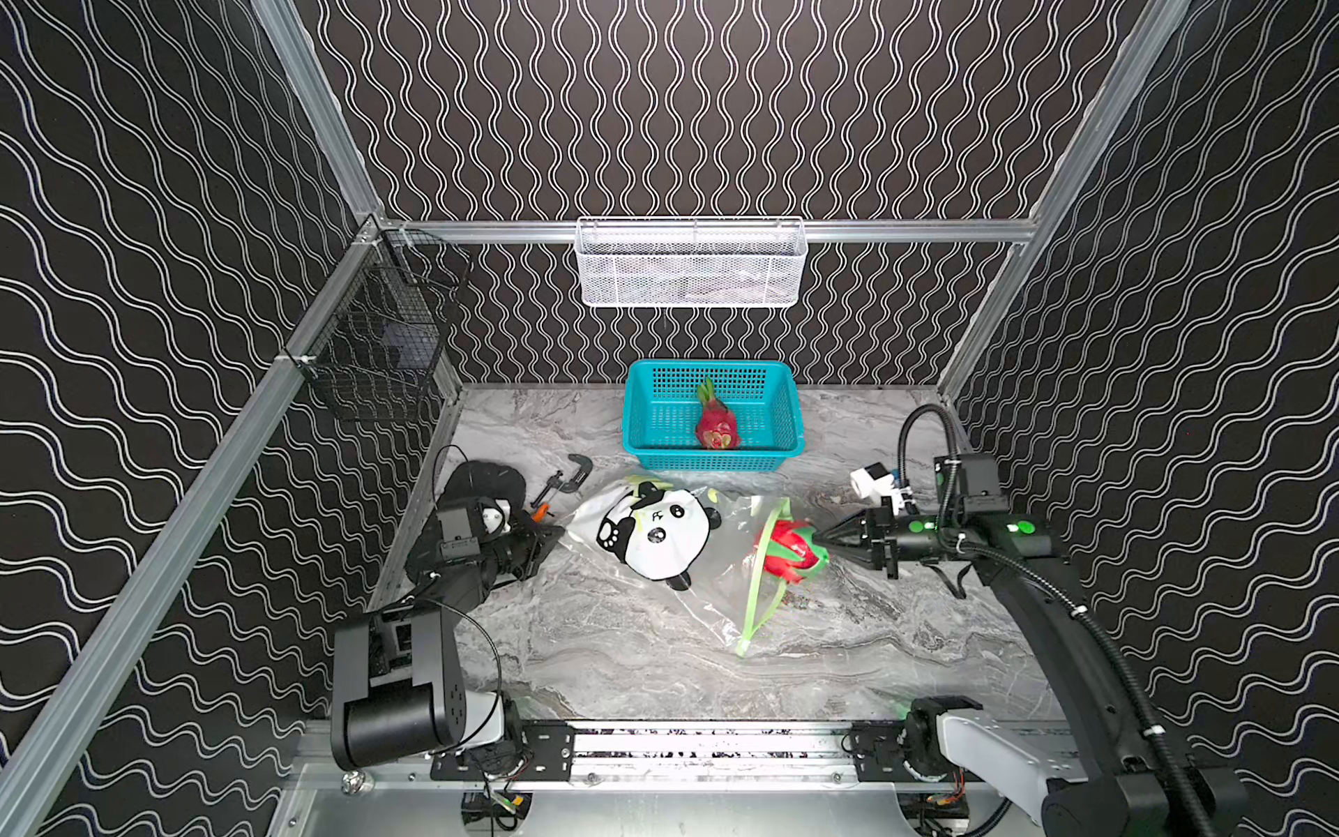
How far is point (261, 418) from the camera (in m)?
0.65
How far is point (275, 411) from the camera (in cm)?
67.7
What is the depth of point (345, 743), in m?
0.43
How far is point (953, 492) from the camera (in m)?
0.61
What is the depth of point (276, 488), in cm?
72.0
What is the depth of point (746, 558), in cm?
74.7
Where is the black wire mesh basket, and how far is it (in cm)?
(378, 337), 96.7 cm
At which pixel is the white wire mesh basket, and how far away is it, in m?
(726, 261), 1.036 m
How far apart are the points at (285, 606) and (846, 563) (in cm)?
89.4
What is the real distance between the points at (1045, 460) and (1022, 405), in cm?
12.3
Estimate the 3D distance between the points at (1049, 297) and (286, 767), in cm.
144.8
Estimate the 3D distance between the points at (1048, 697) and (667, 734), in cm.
60.0
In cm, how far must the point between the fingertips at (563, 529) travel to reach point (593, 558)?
7.3
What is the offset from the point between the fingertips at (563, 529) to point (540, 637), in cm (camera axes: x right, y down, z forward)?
-2.9, 17.3, -4.4
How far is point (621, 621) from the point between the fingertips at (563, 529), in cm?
18.7
